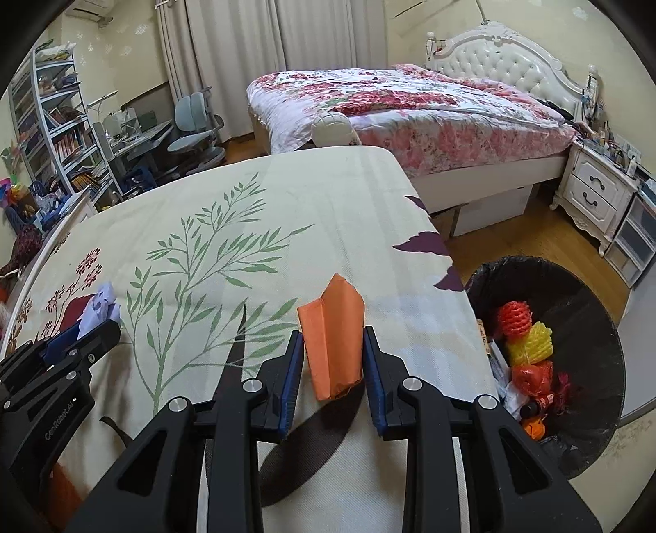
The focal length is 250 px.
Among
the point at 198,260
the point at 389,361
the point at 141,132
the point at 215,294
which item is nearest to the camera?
the point at 389,361

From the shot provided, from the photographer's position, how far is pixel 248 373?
132 millimetres

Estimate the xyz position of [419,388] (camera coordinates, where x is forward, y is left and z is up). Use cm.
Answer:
(7.4, -2.9, -3.7)

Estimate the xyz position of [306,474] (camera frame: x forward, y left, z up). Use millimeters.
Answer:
(95, 12, -97)

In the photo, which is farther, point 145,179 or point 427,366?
point 145,179

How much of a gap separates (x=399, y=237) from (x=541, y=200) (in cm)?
190.5

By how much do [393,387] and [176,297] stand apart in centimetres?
17.6

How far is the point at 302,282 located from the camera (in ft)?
0.57

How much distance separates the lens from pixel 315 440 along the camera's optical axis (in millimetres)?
107

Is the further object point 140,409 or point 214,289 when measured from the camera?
point 214,289

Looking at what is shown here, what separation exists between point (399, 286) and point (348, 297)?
2.46 inches

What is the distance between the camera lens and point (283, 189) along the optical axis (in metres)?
0.26

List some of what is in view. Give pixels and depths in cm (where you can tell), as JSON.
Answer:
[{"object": "folded orange paper sheet", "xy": [334, 345], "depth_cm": 10.6}, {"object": "black-lined round trash bin", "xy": [582, 287]}]

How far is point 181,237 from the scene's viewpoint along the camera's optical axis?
23.0 cm

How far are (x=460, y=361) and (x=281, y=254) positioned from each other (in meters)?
0.15

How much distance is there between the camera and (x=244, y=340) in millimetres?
147

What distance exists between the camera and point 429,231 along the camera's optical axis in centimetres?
20.3

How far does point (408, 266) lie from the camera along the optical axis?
178 mm
